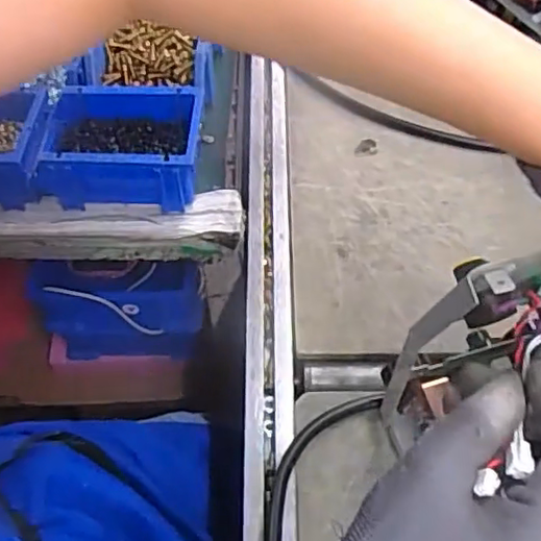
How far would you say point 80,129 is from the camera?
2.012 feet

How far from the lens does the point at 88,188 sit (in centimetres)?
60.1

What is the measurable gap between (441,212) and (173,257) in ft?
0.865

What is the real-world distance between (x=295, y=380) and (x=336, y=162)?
235 mm

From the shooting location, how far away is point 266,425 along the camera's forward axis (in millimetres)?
530

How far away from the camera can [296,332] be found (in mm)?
555

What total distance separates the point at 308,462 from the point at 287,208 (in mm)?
248

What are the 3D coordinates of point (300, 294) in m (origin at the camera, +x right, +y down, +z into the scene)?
(0.025, 0.020, 0.573)

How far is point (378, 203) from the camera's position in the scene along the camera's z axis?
64.2cm

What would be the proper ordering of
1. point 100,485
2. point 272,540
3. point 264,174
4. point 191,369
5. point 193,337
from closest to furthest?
1. point 272,540
2. point 100,485
3. point 264,174
4. point 193,337
5. point 191,369

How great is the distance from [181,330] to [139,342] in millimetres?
73

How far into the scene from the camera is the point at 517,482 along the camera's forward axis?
10.43 inches

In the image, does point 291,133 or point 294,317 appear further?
point 291,133

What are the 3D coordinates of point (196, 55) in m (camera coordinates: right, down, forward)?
(-0.074, -0.214, 0.628)

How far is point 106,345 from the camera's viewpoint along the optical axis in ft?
2.802

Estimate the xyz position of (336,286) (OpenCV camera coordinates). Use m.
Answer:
(0.058, 0.013, 0.589)

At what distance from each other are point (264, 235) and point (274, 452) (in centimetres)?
20.7

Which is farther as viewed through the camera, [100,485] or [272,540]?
[100,485]

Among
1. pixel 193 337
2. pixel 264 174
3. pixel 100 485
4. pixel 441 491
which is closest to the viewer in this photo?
pixel 441 491

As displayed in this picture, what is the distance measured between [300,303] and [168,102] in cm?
22.8

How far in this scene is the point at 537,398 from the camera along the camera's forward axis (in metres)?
0.278

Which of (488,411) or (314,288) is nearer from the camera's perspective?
(488,411)

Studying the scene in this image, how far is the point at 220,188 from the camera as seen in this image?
0.622 metres
